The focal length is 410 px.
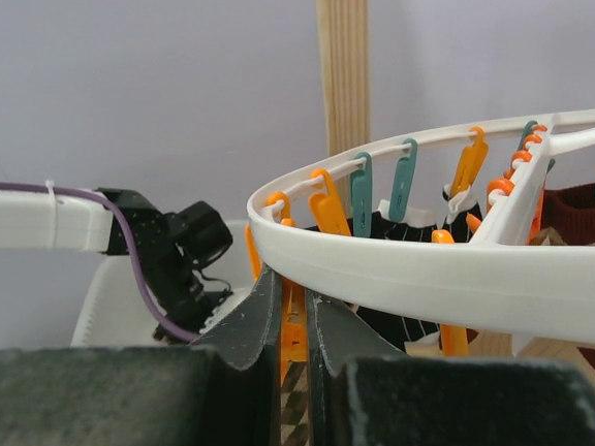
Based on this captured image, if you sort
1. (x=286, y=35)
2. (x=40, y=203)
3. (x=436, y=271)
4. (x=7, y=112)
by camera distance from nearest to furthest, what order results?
(x=436, y=271) → (x=40, y=203) → (x=7, y=112) → (x=286, y=35)

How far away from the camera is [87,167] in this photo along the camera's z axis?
2.138 feet

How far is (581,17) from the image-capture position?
14.53 inches

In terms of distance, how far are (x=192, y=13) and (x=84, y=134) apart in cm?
25.0

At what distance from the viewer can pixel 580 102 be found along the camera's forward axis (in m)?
0.393

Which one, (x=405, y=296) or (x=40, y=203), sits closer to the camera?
(x=405, y=296)

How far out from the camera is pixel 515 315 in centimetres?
9.5

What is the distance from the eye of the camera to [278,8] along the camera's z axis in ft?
2.168

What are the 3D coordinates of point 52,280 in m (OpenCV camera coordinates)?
(-0.427, 0.100, 0.711)

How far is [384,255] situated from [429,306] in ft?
0.057

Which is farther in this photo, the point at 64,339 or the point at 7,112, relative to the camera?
the point at 64,339

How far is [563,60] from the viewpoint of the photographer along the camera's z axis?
395mm

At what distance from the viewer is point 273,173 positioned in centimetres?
79.9

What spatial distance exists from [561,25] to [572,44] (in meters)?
0.023

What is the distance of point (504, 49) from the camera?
0.449m

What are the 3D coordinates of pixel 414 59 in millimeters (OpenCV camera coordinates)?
(171, -238, 578)

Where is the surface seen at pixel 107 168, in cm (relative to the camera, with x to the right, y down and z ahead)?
(-31.0, -8.9, 66.6)

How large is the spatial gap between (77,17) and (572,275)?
66.6cm

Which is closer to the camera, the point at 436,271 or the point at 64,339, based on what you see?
the point at 436,271

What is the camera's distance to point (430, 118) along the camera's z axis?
591 mm

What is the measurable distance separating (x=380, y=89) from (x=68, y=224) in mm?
498

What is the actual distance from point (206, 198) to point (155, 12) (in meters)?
0.317

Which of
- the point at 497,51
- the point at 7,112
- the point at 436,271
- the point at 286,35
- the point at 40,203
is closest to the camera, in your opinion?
the point at 436,271
